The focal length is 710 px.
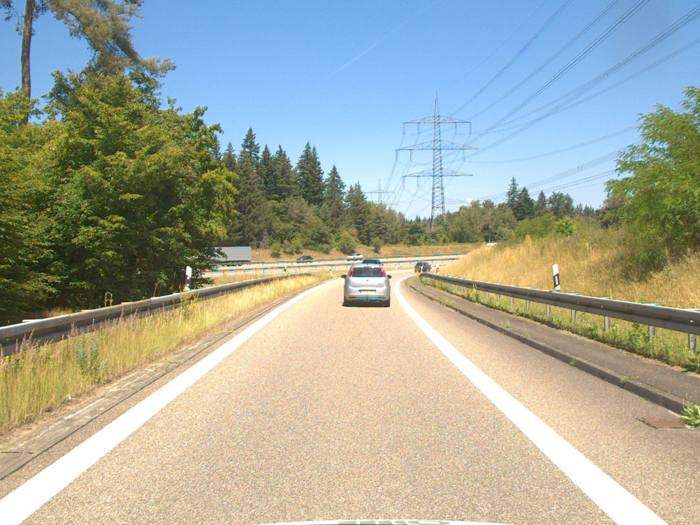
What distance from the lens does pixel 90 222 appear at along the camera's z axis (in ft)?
67.5

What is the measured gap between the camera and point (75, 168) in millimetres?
23783

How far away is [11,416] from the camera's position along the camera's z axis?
20.4 ft

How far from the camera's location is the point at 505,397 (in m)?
8.33

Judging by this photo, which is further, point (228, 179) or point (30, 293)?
point (228, 179)

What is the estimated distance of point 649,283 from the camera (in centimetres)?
1991

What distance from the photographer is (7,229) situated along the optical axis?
549 inches

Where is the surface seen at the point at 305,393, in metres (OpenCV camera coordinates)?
(-0.53, 1.48, 8.36)

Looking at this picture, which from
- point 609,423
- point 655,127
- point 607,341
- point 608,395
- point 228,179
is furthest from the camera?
point 228,179

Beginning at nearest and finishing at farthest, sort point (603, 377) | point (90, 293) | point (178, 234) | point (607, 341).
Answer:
point (603, 377) → point (607, 341) → point (90, 293) → point (178, 234)

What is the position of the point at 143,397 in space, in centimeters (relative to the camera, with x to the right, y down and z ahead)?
(-232, 144, 797)

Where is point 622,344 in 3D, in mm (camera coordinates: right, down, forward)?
(4566, 1318, 11816)

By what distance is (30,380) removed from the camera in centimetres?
663

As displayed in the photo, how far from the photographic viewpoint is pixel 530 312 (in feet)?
59.5

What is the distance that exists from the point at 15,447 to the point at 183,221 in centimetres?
1912

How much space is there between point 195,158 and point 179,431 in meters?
22.8

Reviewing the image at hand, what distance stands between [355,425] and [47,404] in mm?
3000

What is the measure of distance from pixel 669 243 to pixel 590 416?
18.4 metres

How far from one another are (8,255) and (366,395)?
30.8 ft

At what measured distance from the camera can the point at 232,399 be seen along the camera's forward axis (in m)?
7.93

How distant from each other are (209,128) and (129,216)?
7717 millimetres

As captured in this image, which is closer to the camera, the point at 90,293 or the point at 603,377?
the point at 603,377
